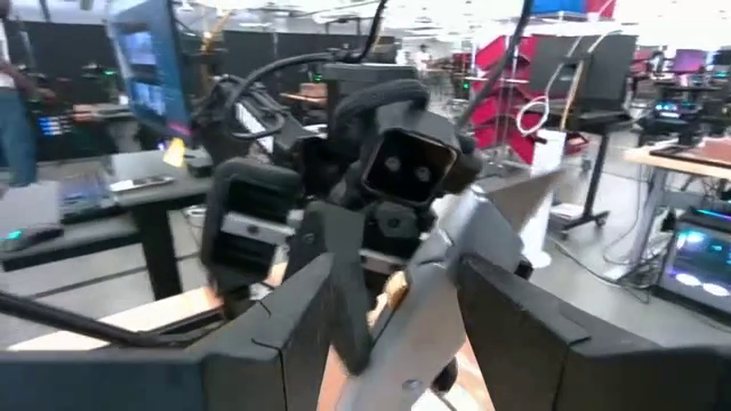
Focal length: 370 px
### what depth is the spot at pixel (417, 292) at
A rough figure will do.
12 cm.

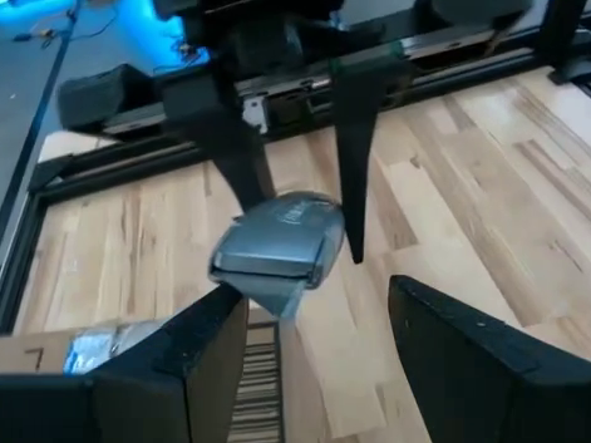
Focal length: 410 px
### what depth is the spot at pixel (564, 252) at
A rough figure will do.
39 cm.

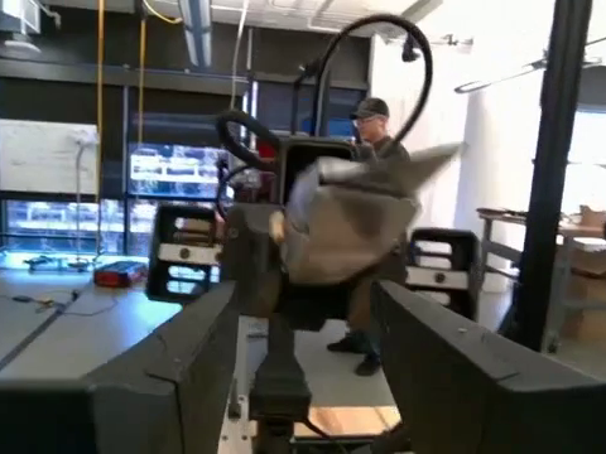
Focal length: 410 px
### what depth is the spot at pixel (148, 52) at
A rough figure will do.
474 cm.

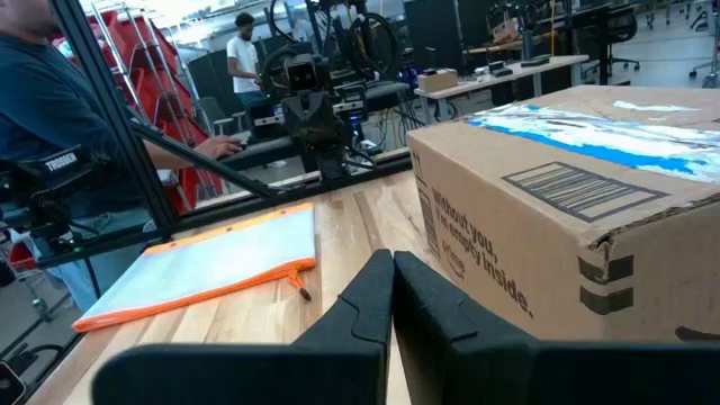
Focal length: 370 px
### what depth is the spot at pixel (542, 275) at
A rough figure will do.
19 cm.

